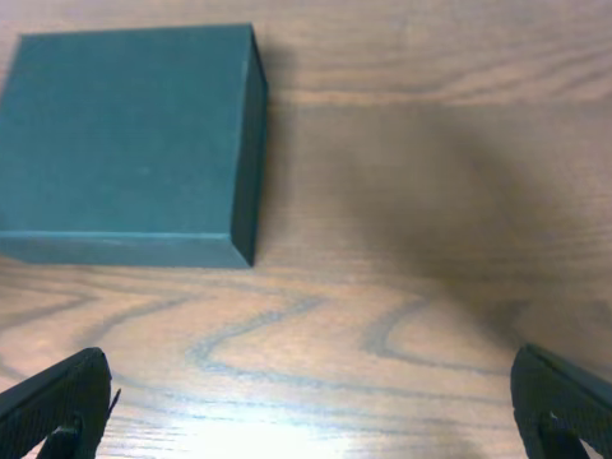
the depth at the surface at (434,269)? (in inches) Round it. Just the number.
13

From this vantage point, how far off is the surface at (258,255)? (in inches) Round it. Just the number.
14

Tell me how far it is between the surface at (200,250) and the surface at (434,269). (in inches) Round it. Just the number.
7

